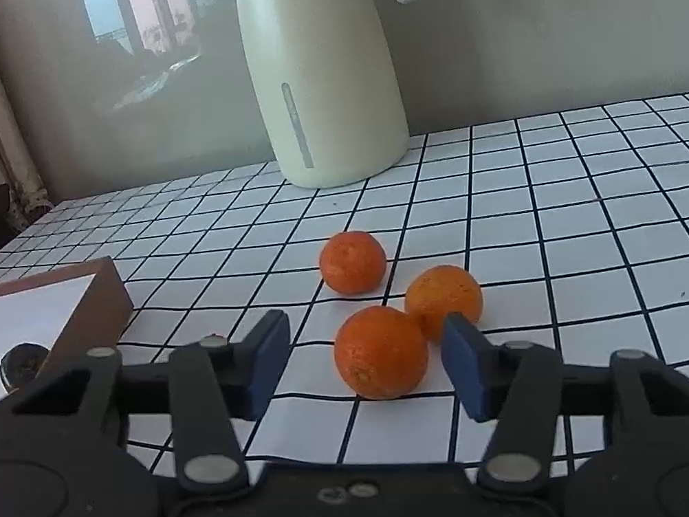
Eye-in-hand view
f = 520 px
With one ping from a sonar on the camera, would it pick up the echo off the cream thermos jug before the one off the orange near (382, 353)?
no

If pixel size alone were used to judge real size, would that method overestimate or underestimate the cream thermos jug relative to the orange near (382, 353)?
underestimate

